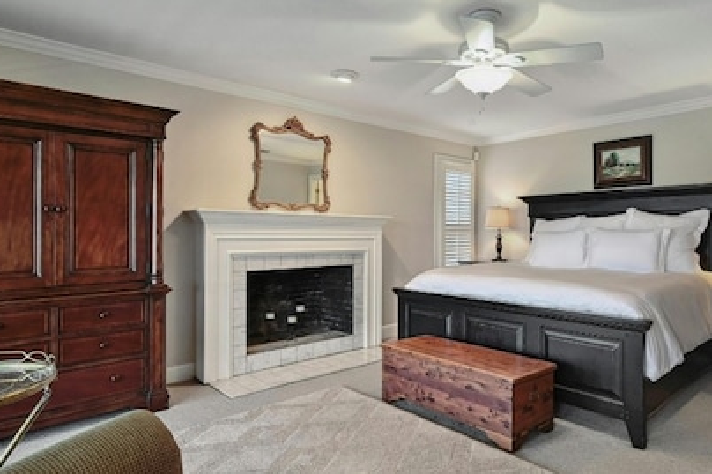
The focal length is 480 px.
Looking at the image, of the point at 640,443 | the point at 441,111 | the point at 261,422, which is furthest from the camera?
the point at 441,111

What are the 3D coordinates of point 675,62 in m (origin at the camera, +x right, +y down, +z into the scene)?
(2.41, -1.31, 3.24)

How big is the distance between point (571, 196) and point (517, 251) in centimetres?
109

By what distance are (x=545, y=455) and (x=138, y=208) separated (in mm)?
2955

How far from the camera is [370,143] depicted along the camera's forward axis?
5.28m

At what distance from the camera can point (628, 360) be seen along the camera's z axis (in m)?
2.50

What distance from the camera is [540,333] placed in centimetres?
297

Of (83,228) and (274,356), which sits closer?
(83,228)

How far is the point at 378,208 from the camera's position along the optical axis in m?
5.35

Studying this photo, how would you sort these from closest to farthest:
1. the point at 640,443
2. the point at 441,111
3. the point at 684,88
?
the point at 640,443, the point at 684,88, the point at 441,111

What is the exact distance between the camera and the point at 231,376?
4183 millimetres

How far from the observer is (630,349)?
2497 mm

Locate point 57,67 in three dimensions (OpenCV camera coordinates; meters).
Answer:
(-2.03, -1.18, 3.66)

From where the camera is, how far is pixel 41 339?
310cm

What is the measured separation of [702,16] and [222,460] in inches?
145

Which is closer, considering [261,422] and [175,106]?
[261,422]

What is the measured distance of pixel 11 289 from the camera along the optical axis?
3.03m

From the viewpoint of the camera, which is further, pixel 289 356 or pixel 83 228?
pixel 289 356

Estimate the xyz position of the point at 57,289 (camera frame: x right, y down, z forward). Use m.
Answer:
(-1.74, 0.32, 3.15)

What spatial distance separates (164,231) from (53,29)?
1.53 m

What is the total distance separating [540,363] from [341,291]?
8.93 ft

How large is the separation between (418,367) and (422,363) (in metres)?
0.04

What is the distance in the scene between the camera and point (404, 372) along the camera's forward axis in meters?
3.17
